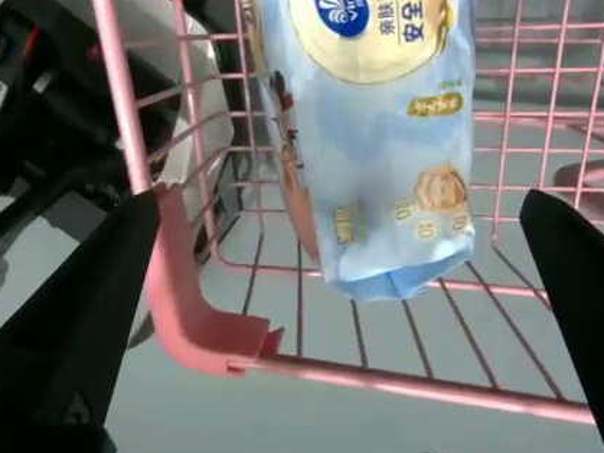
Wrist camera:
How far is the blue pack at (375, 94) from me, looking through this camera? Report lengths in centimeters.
Somewhere near 16.6 cm.
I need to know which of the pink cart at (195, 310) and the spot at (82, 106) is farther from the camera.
I'd go with the spot at (82, 106).
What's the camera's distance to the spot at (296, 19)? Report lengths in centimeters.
I'd say 15.8 cm.
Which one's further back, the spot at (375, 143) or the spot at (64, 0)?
The spot at (64, 0) is farther.
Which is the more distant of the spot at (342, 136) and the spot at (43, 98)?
The spot at (43, 98) is further away.
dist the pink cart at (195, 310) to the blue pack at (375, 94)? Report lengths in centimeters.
Somewhere around 11.8 cm.
